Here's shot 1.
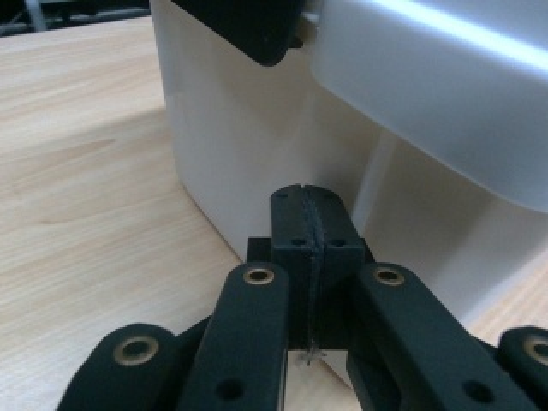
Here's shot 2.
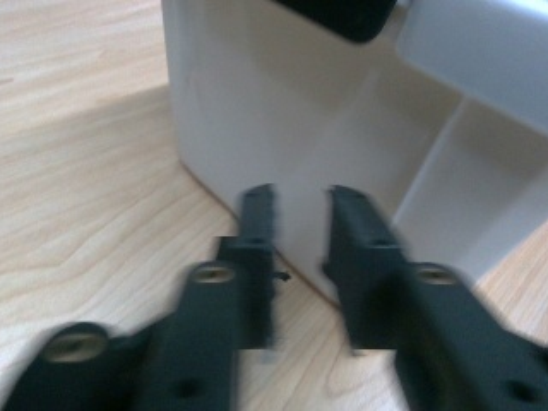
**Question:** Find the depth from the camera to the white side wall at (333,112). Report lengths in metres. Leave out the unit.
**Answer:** 0.098

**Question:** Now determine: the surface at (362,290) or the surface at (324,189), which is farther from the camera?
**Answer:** surface at (324,189)

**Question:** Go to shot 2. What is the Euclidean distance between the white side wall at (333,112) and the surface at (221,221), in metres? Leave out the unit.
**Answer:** 0.110

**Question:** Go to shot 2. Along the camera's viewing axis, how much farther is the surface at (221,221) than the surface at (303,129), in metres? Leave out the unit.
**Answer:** 0.081

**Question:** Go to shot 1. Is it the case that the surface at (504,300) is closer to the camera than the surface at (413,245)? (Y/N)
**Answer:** N

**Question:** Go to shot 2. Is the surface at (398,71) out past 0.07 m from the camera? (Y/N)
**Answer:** Y

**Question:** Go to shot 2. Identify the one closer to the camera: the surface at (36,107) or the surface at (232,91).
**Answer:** surface at (232,91)

